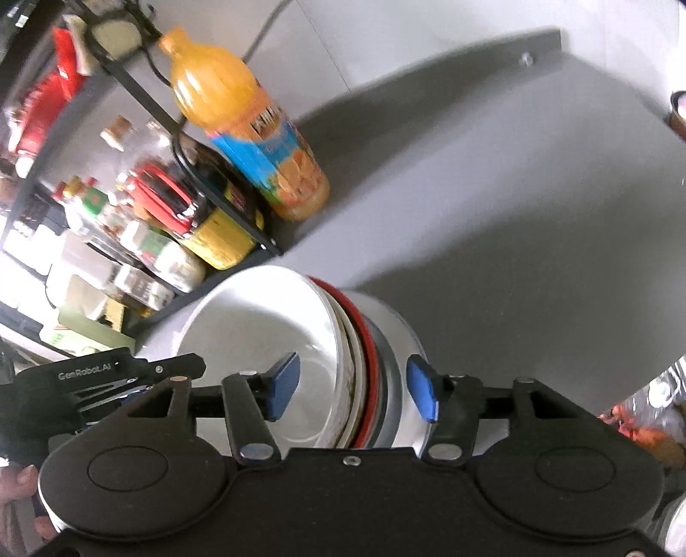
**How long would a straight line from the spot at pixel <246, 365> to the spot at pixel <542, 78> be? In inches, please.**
Approximately 22.0 inches.

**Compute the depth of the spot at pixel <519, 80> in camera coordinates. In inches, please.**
The camera is 14.9 inches from the spot at pixel <519, 80>.

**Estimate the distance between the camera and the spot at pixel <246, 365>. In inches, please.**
About 8.6 inches.

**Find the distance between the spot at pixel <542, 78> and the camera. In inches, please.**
About 14.3 inches from the camera.

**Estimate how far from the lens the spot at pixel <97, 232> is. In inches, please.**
Depth: 13.9 inches.

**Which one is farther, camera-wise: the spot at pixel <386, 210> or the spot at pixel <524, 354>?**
The spot at pixel <386, 210> is further.

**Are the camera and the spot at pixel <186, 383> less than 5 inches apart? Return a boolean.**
true

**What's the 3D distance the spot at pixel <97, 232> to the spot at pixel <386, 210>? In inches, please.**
16.3 inches

